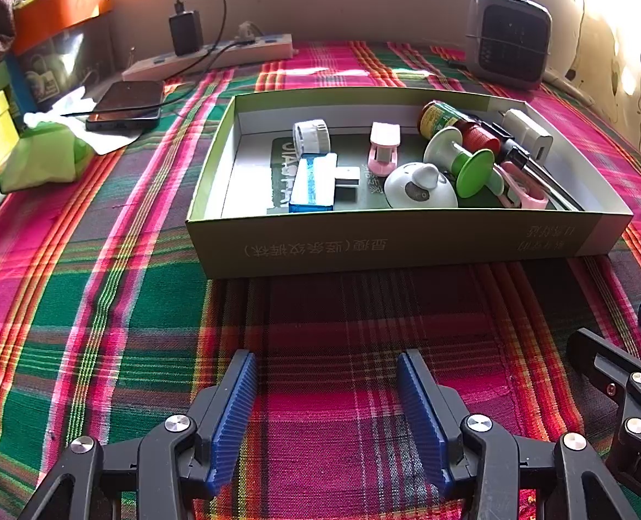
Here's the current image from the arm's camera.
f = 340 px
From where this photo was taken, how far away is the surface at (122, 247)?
17.0 cm.
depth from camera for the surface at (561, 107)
33.5 cm.
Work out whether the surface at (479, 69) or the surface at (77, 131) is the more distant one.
The surface at (479, 69).
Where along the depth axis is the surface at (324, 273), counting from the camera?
15.2 cm.
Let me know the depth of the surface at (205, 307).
14.2 cm.
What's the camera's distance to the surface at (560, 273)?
14.9 cm.
